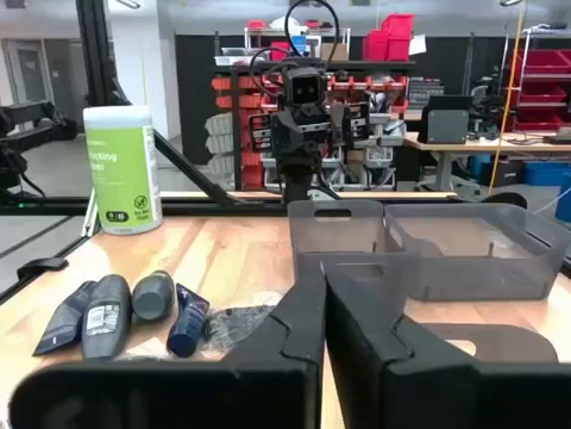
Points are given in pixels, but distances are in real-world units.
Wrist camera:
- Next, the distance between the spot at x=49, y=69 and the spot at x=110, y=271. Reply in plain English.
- The distance of the spot at x=49, y=69 from the spot at x=110, y=271 is about 4871 millimetres.
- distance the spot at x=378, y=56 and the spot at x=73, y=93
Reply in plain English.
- Measured in 3D, the distance from the spot at x=378, y=56 to the spot at x=73, y=93 is 3739 millimetres.
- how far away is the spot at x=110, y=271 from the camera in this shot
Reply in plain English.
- The spot at x=110, y=271 lies at roughly 535 millimetres from the camera.
